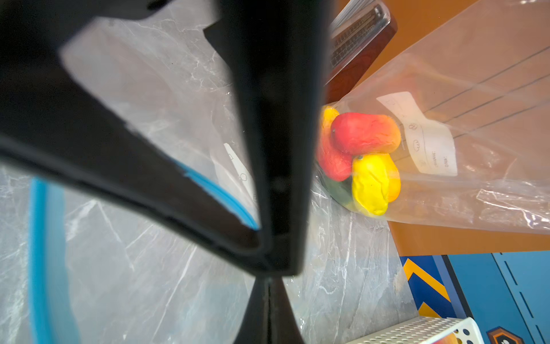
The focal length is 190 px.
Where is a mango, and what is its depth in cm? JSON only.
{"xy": [363, 134], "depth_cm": 26.2}
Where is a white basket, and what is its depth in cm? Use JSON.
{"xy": [422, 330], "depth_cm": 28.7}
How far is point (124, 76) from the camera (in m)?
0.231
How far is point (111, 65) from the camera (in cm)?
22.7
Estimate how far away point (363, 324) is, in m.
0.310
